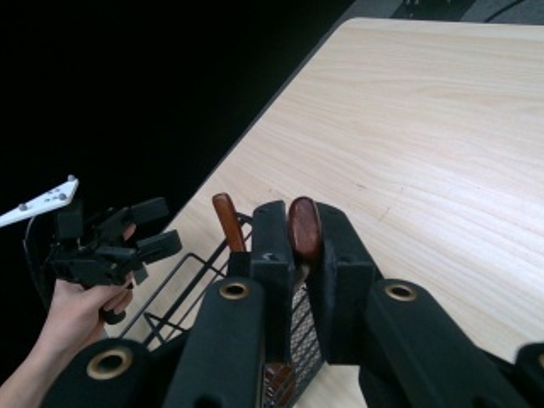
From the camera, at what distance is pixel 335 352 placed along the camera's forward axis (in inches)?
3.16

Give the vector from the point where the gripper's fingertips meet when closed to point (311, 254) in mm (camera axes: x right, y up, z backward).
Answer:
(5, -5, 25)

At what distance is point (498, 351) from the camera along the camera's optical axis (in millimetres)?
282

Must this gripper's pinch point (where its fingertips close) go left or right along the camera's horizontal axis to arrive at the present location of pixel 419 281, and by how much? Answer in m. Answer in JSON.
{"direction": "right", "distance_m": 0.127}

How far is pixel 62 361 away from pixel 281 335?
0.381 metres

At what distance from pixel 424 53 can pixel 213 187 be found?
33.7cm

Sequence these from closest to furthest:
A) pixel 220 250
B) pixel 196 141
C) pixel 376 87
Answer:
pixel 220 250 → pixel 376 87 → pixel 196 141

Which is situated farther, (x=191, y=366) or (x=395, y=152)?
(x=395, y=152)

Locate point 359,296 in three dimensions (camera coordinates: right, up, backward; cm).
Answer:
(1.8, -1.9, -7.7)

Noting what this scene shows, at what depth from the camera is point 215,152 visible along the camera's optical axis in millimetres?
1183

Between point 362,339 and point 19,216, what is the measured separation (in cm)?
34.6

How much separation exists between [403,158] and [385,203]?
0.191 ft

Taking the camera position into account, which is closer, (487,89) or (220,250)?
(220,250)

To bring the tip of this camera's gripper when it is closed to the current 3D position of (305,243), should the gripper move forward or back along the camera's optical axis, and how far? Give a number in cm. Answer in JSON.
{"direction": "back", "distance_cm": 2.4}

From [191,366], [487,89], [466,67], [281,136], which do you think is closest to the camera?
[191,366]

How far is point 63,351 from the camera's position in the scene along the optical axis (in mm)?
361

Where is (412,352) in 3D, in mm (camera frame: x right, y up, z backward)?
(21, -22, -56)

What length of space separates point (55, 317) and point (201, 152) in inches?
32.93

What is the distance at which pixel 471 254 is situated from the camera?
1.071 ft

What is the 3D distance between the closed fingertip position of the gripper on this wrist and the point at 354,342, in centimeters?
4.2

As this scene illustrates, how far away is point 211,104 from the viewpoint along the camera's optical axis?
1.112m

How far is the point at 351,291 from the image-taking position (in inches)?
3.01

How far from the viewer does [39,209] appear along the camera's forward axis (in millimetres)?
333

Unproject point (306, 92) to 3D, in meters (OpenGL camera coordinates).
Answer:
(0.052, 0.167, -0.557)

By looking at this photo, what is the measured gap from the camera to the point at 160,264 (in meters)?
0.516

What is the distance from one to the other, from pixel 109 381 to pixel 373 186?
0.388 meters
